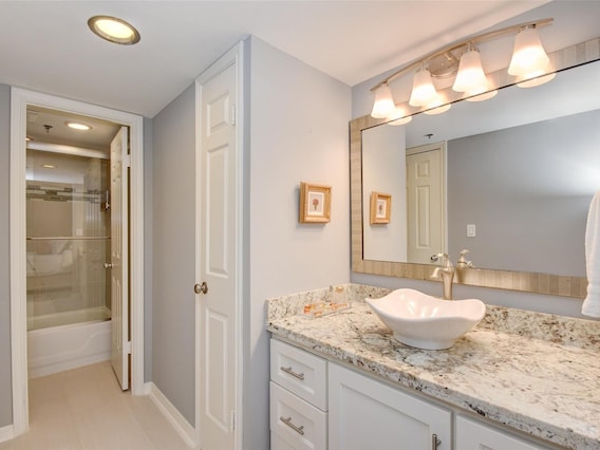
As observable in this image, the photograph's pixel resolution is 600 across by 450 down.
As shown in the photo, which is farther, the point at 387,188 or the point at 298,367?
the point at 387,188

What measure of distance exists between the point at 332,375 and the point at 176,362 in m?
1.35

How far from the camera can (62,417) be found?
2.14 metres

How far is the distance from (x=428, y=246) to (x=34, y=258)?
3909 mm

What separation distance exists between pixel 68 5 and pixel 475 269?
2.02m

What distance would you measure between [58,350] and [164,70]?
2712 millimetres

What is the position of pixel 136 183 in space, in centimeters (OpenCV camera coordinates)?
(-126, -32, 241)

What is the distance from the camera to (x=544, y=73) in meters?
1.25

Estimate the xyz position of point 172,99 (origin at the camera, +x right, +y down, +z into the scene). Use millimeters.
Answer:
(-877, -862, 2152)

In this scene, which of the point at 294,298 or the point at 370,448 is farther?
the point at 294,298

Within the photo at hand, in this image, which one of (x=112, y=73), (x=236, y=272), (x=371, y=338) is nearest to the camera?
(x=371, y=338)

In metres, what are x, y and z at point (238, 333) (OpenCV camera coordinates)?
(-0.29, 0.51, 1.49)

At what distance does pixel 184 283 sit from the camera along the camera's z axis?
200 cm

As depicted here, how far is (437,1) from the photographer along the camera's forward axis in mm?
1238

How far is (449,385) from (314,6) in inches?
55.5

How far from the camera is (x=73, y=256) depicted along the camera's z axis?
3579 millimetres

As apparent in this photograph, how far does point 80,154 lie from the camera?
3.50 m

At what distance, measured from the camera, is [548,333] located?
3.98ft

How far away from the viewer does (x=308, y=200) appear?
1636 mm

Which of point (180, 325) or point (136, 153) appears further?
point (136, 153)

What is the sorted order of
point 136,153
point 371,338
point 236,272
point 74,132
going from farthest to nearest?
point 74,132 > point 136,153 > point 236,272 > point 371,338

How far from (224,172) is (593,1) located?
5.26 feet

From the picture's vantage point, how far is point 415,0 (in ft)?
4.02
